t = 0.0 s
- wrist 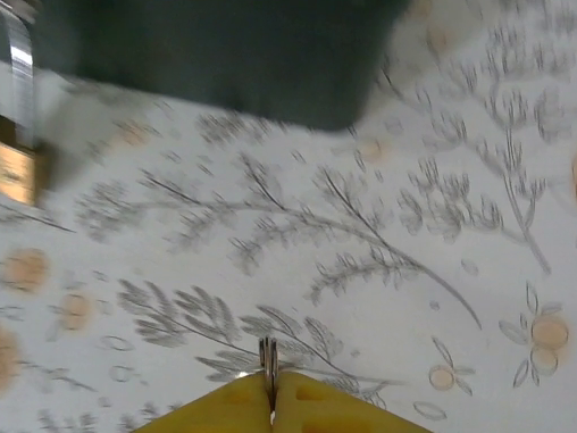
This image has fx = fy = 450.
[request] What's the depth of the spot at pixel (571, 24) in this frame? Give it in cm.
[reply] approximately 18.8 centimetres
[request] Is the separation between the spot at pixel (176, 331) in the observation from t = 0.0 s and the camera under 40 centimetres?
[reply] yes
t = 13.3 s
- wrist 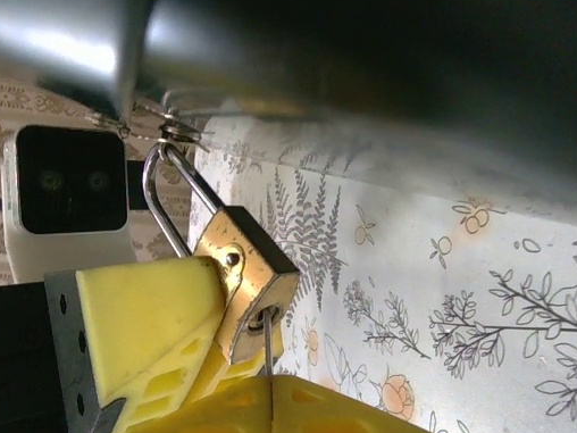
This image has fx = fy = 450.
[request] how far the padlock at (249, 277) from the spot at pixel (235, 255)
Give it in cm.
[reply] approximately 0.7 centimetres
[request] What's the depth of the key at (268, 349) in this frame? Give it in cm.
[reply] approximately 11.3 centimetres
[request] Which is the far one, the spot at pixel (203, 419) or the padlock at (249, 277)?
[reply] the padlock at (249, 277)
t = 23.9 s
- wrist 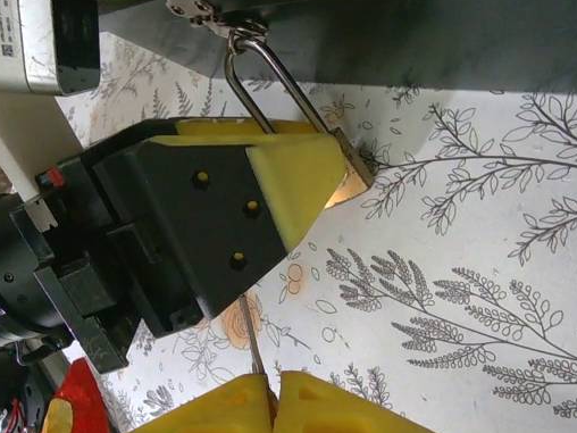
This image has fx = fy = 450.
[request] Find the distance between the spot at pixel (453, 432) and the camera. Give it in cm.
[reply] approximately 13.9 centimetres
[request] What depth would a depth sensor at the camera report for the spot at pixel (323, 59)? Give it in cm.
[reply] approximately 17.4 centimetres
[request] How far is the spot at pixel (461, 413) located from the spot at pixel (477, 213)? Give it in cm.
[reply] approximately 6.4 centimetres
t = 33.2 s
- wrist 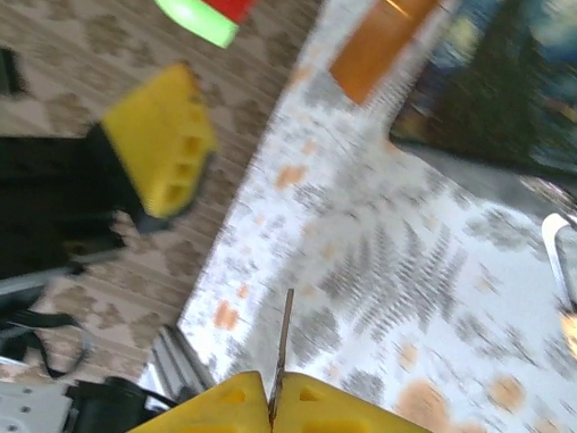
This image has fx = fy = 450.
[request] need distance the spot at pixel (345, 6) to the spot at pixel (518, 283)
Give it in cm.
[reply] approximately 56.1 centimetres
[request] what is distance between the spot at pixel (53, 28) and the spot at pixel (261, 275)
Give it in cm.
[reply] approximately 50.9 centimetres
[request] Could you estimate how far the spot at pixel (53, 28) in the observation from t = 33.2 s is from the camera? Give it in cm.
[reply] approximately 67.2 centimetres
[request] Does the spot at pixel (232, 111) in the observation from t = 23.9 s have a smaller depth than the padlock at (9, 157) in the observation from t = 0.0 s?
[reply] no
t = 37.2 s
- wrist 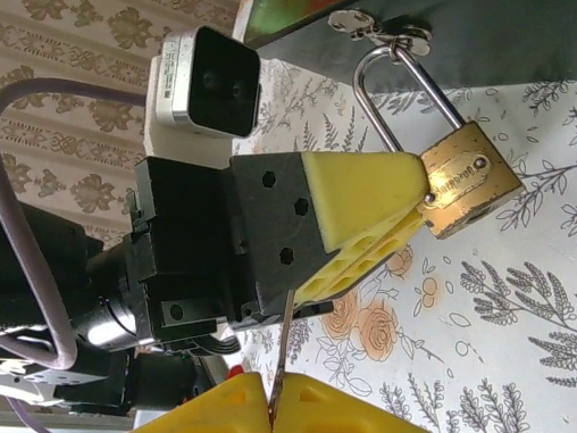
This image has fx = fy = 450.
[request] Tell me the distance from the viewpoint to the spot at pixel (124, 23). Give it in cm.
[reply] approximately 72.8 centimetres
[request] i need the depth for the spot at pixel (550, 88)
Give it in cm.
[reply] approximately 16.9 centimetres
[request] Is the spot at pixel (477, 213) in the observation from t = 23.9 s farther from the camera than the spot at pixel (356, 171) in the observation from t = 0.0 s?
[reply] no
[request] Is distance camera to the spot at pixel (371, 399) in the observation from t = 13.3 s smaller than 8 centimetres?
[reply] no
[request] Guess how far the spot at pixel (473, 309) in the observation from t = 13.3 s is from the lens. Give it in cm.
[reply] approximately 12.7 centimetres
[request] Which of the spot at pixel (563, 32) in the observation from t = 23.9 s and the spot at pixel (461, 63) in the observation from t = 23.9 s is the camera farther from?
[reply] the spot at pixel (461, 63) in the observation from t = 23.9 s
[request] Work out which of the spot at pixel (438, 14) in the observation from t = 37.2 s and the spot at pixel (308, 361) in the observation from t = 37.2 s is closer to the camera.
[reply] the spot at pixel (438, 14) in the observation from t = 37.2 s
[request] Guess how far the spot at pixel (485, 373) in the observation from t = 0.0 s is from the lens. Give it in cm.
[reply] approximately 16.0 centimetres
